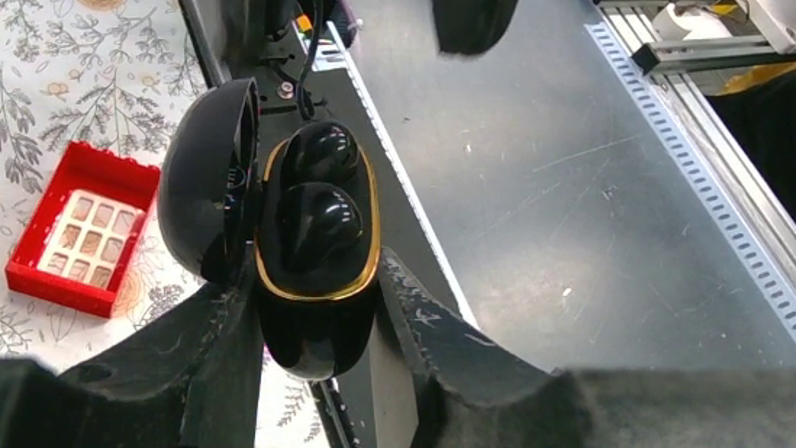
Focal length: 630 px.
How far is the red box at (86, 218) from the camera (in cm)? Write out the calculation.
Actual size: about 10.3 cm
Edges: (54, 302), (111, 153)
Apparent size = sqrt((111 - 54)^2 + (302 - 153)^2) = 160 px
Distance = focal length * actual size / apparent size = 630 * 10.3 / 160 = 40.6 cm
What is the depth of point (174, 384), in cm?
6.8
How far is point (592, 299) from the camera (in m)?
0.529
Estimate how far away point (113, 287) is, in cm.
38.4
